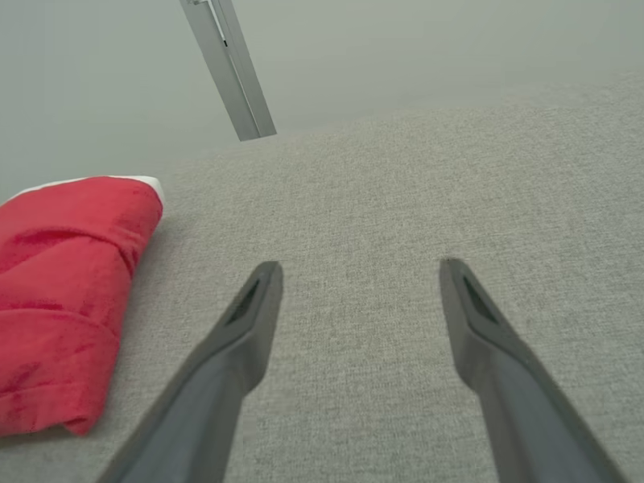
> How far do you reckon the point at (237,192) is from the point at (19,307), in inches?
6.2 inches
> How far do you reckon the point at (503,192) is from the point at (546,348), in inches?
4.2 inches
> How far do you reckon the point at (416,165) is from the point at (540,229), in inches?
4.0 inches
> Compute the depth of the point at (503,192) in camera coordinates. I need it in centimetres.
23.1 centimetres
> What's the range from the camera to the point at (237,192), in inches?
12.2 inches
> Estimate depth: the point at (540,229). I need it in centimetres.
20.2 centimetres
